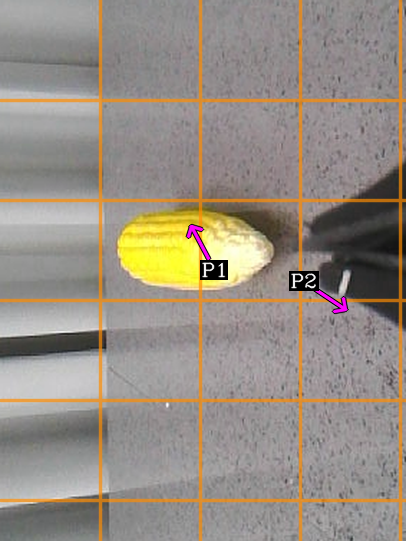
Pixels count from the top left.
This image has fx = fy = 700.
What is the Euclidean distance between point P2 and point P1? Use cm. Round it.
roughly 11 centimeters
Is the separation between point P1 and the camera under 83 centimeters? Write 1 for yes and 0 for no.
1
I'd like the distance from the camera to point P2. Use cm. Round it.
roughly 32 centimeters
